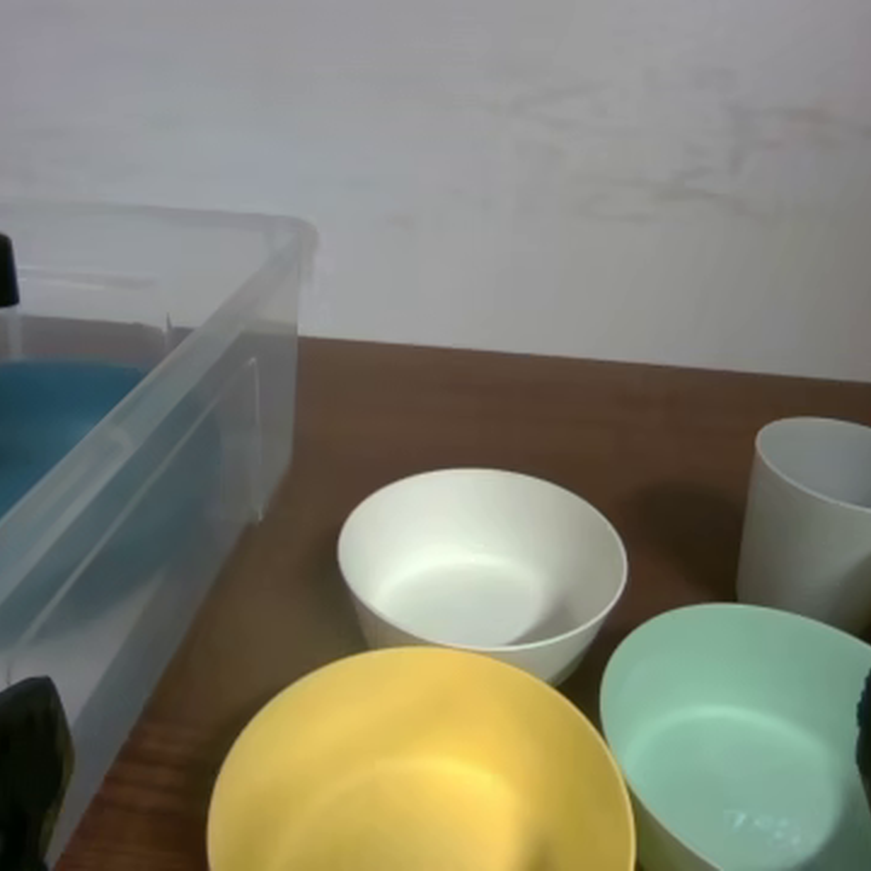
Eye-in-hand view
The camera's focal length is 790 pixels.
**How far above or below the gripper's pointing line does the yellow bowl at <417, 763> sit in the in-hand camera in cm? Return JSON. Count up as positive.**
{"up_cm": -15.2}

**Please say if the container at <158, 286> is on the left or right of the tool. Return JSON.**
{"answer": "left"}

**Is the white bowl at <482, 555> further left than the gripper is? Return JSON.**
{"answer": false}

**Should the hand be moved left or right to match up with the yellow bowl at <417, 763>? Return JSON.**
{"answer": "left"}

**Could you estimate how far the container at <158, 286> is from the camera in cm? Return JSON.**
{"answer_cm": 46.2}

